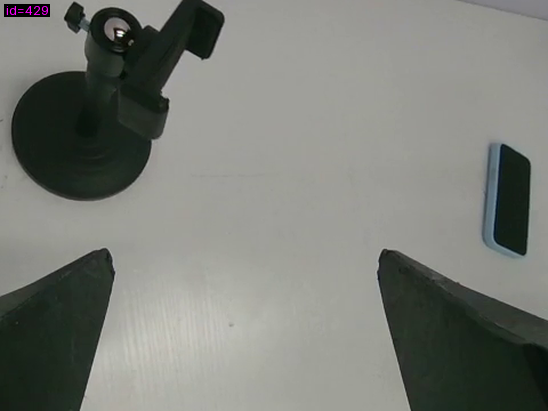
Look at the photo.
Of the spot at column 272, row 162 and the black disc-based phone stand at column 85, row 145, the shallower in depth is the black disc-based phone stand at column 85, row 145.
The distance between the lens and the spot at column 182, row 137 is 0.419 m.
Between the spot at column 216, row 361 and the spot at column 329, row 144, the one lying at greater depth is the spot at column 329, row 144.
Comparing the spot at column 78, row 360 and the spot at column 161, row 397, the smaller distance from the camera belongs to the spot at column 78, row 360.
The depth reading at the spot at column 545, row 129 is 0.695 m.
